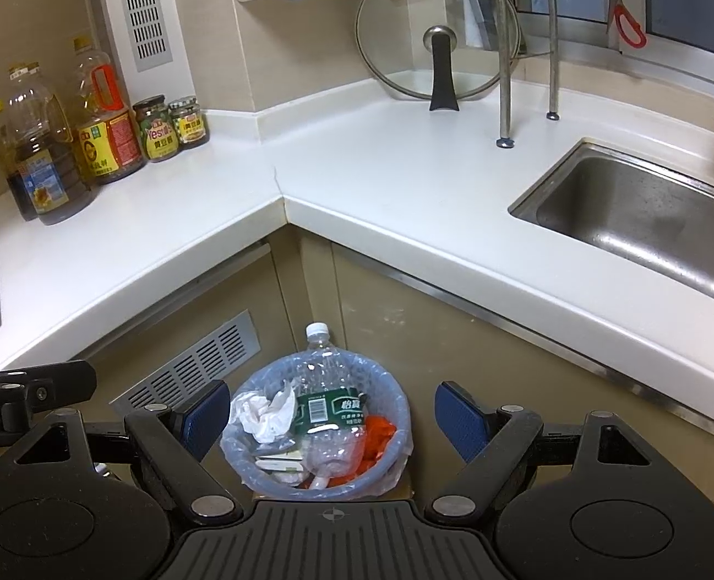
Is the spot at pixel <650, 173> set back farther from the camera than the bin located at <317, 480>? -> yes
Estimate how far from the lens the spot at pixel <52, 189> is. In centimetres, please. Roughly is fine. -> I'd say 52 centimetres.
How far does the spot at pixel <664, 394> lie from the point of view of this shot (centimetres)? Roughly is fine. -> The camera is 25 centimetres from the spot at pixel <664, 394>.
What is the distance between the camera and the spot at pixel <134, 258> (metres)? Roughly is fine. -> Roughly 0.45 metres from the viewpoint.
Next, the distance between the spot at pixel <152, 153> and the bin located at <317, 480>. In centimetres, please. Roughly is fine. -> ~64 centimetres
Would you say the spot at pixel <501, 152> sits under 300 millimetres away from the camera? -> no
